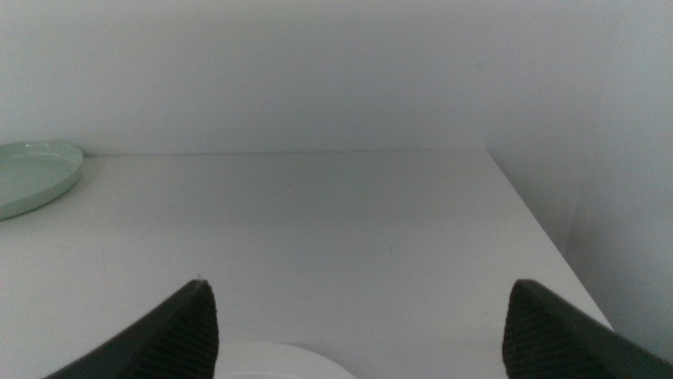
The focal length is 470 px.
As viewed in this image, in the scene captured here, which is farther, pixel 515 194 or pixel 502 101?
pixel 502 101

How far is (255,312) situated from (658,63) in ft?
1.584

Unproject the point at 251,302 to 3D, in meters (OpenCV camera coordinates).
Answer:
(-0.061, 0.087, 0.375)

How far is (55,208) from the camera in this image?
51.8cm

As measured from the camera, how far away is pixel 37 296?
38.3 cm

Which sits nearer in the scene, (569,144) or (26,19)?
(26,19)

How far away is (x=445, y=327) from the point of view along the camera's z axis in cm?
34.8

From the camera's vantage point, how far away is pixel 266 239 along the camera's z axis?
45.8 cm

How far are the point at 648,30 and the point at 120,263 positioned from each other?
0.593 metres

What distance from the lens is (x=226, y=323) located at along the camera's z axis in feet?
1.163

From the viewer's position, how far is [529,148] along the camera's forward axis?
640mm

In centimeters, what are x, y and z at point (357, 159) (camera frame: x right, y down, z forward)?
(3.6, -4.3, 62.5)

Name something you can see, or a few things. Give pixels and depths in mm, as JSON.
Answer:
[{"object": "mint green bowl", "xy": [32, 174], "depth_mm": 598}]

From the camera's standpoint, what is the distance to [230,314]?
1.194 ft

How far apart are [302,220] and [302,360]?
0.651ft

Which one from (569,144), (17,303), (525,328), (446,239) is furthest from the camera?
(569,144)

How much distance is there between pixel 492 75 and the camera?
594 mm

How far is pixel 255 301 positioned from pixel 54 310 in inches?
6.05
